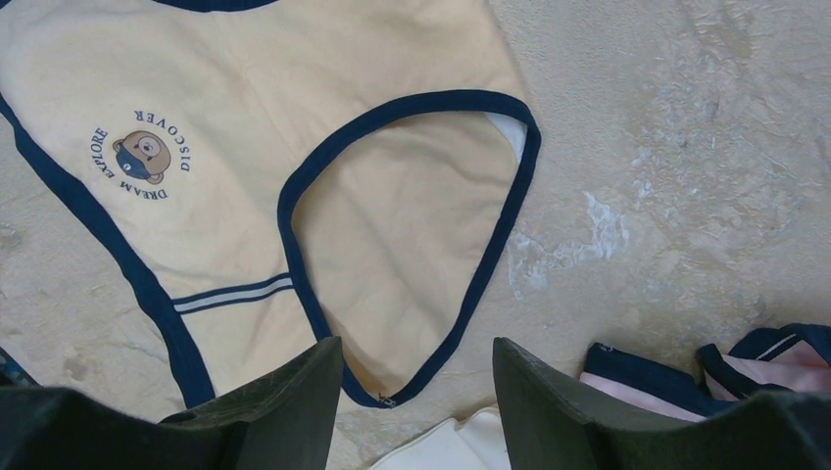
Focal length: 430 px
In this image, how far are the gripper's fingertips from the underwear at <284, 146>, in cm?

About 10.7 centimetres

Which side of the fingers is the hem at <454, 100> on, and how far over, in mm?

17 millimetres to the right

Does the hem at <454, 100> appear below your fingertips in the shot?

No

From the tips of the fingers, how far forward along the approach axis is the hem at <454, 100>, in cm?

About 9.0 centimetres

